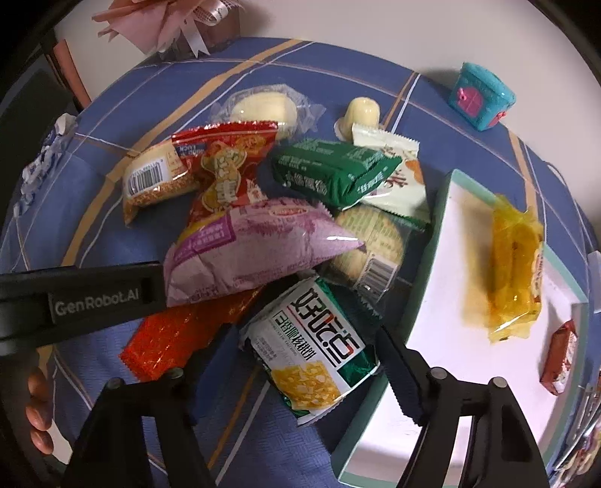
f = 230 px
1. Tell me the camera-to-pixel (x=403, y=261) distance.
6.0 inches
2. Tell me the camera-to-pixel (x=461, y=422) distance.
4.5 inches
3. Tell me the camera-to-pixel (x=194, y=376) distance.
2.6 inches
